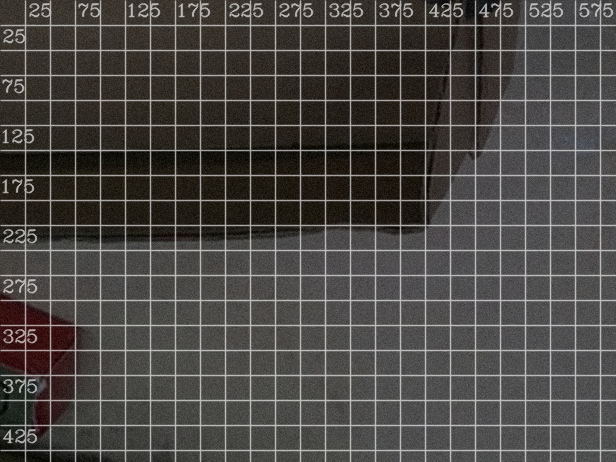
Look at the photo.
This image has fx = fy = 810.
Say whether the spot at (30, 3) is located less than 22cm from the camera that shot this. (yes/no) yes
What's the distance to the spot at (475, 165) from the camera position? approximately 35.8cm
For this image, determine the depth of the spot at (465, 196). approximately 36.6cm
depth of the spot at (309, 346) approximately 43.2cm
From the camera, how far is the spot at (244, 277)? approximately 42.2cm
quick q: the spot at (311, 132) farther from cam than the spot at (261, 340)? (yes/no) no
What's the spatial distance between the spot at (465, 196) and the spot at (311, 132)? approximately 21.7cm
